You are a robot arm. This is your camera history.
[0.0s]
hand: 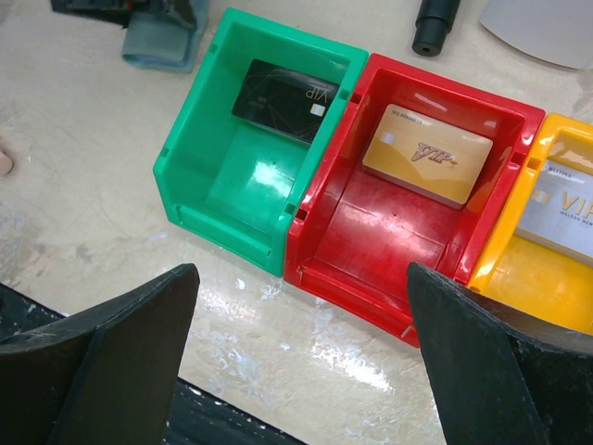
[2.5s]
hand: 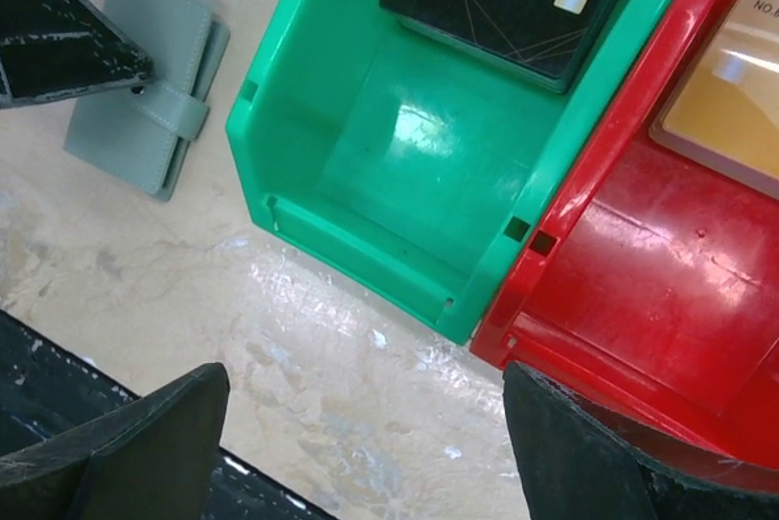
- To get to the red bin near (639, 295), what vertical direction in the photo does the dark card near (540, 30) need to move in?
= down
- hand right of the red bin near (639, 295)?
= nope
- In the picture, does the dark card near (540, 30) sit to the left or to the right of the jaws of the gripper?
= right
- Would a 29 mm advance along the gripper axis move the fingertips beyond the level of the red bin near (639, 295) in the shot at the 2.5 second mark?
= nope
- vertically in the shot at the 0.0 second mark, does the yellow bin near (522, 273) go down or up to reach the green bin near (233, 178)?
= up
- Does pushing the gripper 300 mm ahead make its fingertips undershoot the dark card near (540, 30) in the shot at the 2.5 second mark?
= nope
